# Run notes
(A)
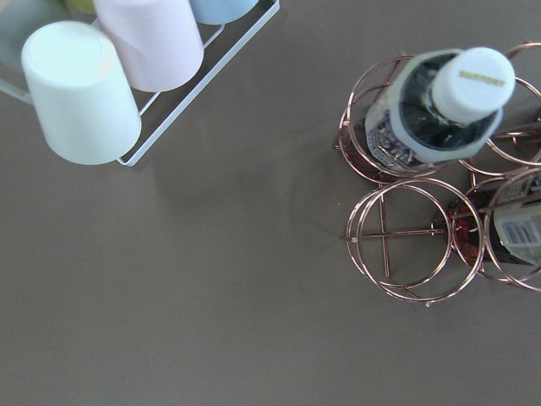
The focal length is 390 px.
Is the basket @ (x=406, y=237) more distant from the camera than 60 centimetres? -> no
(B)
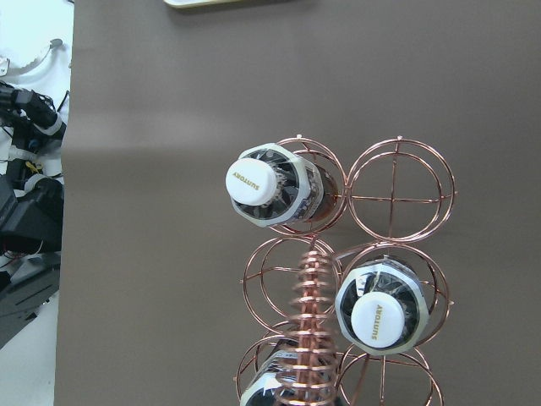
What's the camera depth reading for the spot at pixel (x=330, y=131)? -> about 49.8 centimetres
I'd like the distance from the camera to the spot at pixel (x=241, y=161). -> about 28.7 centimetres
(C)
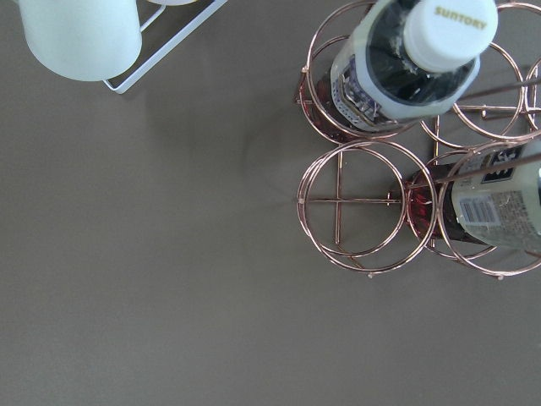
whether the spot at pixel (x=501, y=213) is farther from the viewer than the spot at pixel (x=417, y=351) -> no
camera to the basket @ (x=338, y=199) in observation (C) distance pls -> about 36.6 centimetres
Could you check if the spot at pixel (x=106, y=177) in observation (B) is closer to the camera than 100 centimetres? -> yes
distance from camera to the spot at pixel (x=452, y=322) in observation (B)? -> about 47.2 centimetres
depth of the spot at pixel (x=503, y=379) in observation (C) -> about 37.9 centimetres
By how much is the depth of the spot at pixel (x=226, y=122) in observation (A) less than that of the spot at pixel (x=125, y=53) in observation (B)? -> 15.0 centimetres
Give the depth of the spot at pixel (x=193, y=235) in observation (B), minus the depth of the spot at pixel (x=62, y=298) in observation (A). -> 12.6 centimetres
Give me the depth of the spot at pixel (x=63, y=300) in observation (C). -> about 37.1 centimetres
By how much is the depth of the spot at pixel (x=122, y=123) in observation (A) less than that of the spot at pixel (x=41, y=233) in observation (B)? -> 28.2 centimetres
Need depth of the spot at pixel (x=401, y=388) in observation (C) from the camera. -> about 37.8 centimetres
